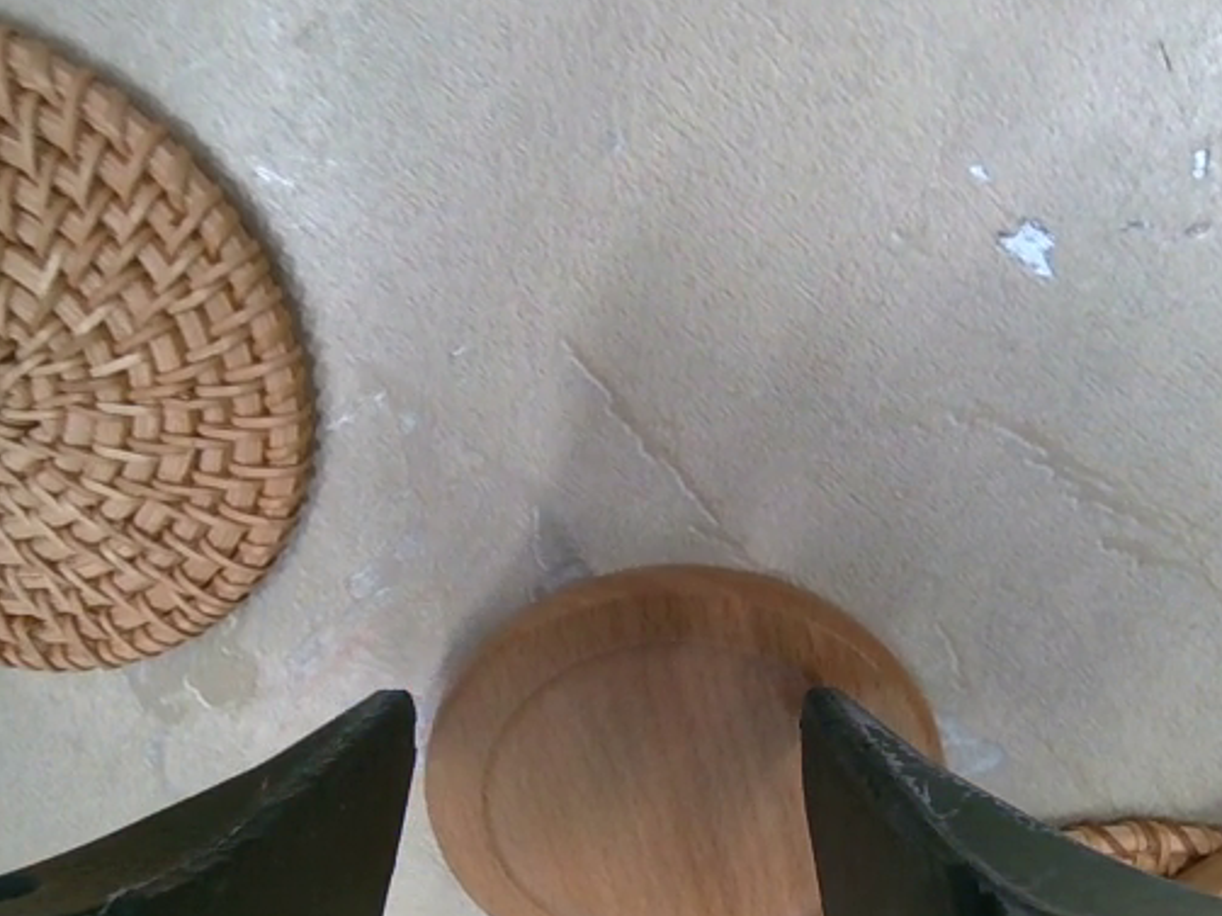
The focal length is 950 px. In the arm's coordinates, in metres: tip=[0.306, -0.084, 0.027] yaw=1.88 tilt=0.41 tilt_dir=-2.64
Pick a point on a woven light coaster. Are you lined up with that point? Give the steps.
Woven light coaster: at (93, 397)
Spot straight below the gripper: (611, 686)
Offset right in the picture ~ -0.075 m
Offset up in the picture ~ 0.048 m
Picture right, in the arm's axes = (cos(yaw), sin(yaw)) = (cos(1.88), sin(1.88)) = (-0.304, 0.953)
Picture up, in the arm's axes = (-sin(yaw), cos(yaw)) = (-0.953, -0.304)
Move = offset right * picture right + offset up * picture up = -0.075 * (-0.304, 0.953) + 0.048 * (-0.953, -0.304) = (-0.023, -0.086) m
Target = tip + move = (0.306, -0.084) + (-0.023, -0.086) = (0.283, -0.170) m
Length of the move = sqrt((-0.023)**2 + (-0.086)**2) = 0.089 m
Lined up (within 0.02 m)? 0.089 >= 0.02, so no
